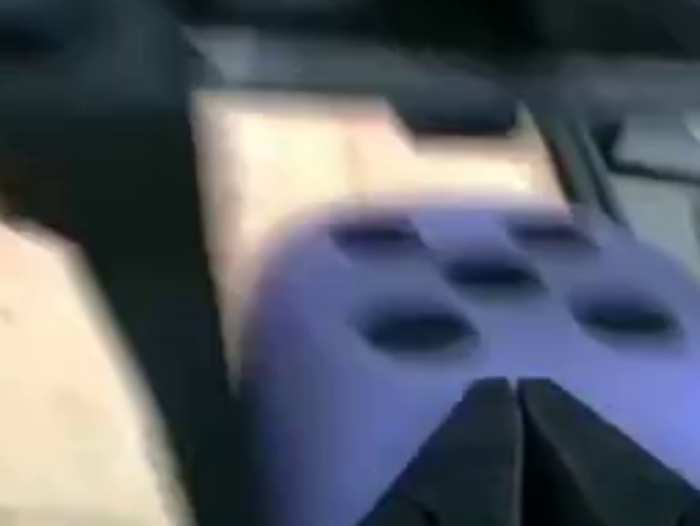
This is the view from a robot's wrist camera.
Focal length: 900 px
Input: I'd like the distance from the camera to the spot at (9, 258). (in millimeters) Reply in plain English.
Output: The spot at (9, 258) appears at a camera distance of 379 millimetres.
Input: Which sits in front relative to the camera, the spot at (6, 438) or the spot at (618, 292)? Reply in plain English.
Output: Between the spot at (6, 438) and the spot at (618, 292), the lens is nearest to the spot at (618, 292).
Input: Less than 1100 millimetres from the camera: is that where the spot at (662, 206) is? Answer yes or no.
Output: No.
